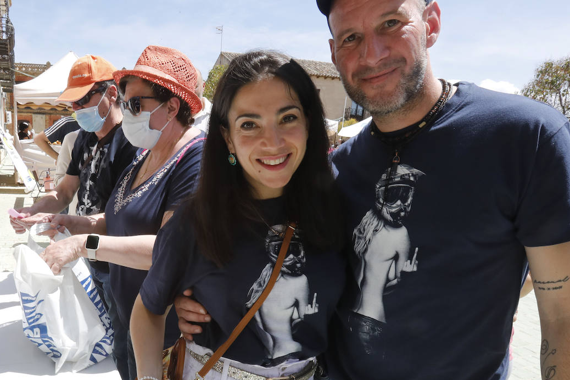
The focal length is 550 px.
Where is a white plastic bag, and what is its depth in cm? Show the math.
Pixel: (61, 308)
Endpoints: (24, 246), (94, 363)
Apparent size = √((94 - 24)² + (363 - 246)²) = 136 px
True size ≈ 30.0 cm
Depth = focal length × true size / apparent size = 550 × 30.0 / 136 = 121.3 cm
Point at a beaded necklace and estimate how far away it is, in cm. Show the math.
Pixel: (411, 129)
Endpoints: (386, 186), (451, 85)
Apparent size = √((451 - 386)² + (186 - 85)²) = 120 px
True size ≈ 22.4 cm
Depth = focal length × true size / apparent size = 550 × 22.4 / 120 = 102.7 cm
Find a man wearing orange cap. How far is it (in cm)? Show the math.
Pixel: (89, 163)
Endpoints: (93, 55), (118, 363)
Apparent size = √((118 - 93)² + (363 - 55)²) = 309 px
True size ≈ 106.1 cm
Depth = focal length × true size / apparent size = 550 × 106.1 / 309 = 188.9 cm
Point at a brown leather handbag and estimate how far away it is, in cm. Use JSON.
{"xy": [180, 345], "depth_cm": 111.1}
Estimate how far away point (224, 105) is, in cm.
108.0
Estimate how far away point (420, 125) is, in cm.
101.2
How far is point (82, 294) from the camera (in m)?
1.241
